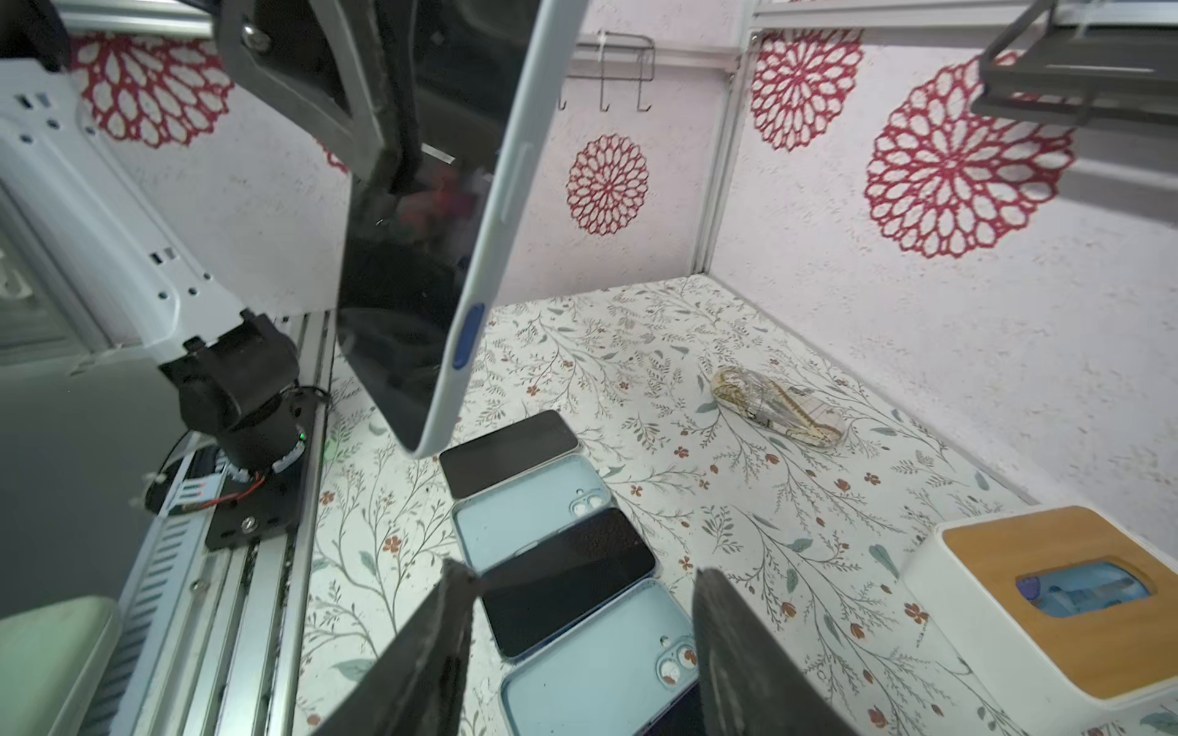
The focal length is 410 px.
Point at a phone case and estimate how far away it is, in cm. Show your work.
Location: (513, 514)
Endpoints: (459, 542), (596, 472)
Span in the image = √((596 − 459)² + (542 − 472)²) = 154 px
Actual span ≈ 14.9 cm
Depth = focal length × actual span ÷ span in the image = 410 × 14.9 ÷ 154 = 39.7 cm
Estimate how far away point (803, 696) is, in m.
0.06
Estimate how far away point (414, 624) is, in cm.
7.4
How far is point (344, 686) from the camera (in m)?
0.29
